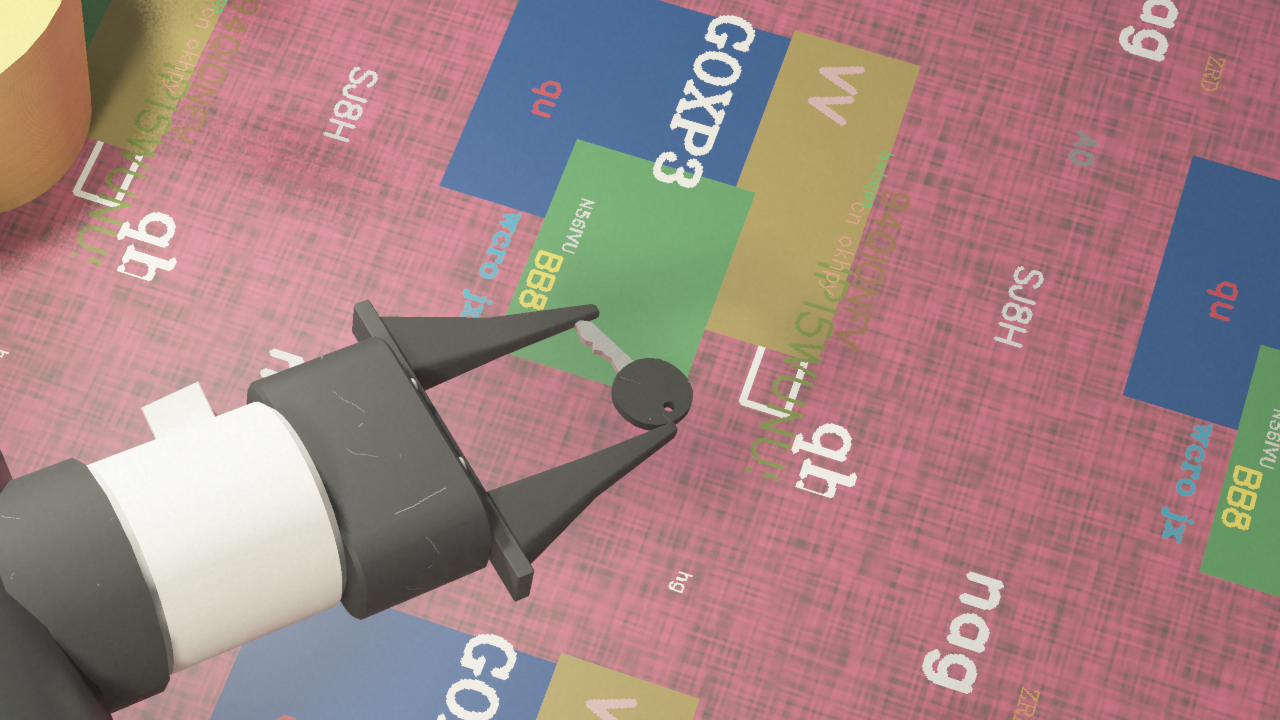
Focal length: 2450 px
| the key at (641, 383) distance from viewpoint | 83.3 cm |
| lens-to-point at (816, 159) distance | 108.1 cm |
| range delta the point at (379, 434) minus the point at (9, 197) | -27.8 cm |
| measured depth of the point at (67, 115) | 104.4 cm |
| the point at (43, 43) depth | 97.1 cm |
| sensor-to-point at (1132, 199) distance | 107.0 cm |
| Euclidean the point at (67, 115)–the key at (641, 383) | 34.2 cm |
